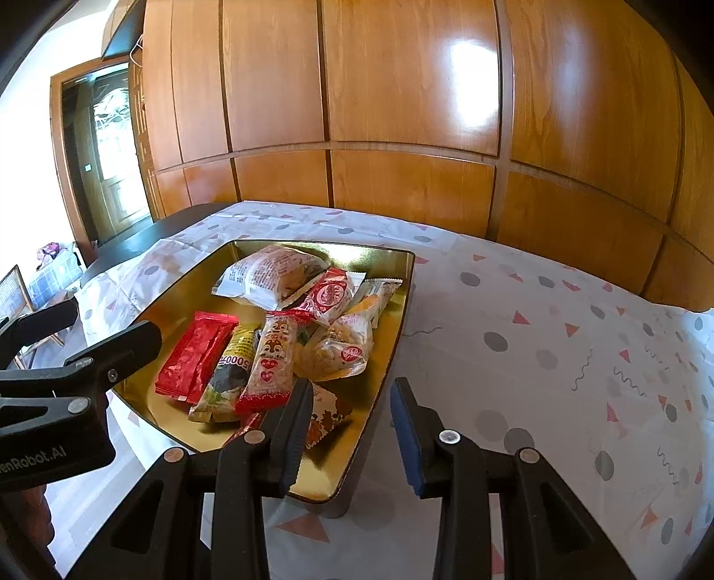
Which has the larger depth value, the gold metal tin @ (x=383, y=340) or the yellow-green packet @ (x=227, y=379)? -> the gold metal tin
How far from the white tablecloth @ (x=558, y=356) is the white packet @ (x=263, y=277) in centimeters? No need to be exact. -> 34 centimetres
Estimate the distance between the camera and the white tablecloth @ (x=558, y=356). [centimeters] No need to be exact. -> 24 centimetres
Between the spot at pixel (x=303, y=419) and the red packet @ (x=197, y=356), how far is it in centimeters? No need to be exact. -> 19 centimetres
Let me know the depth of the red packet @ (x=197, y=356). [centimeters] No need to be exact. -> 23 centimetres
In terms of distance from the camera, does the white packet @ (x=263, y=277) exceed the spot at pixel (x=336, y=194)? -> no
